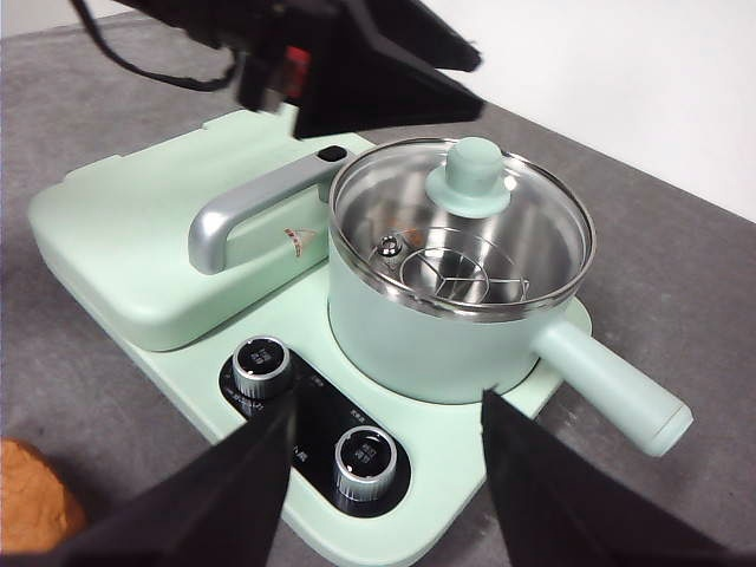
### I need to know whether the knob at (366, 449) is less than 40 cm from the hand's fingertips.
yes

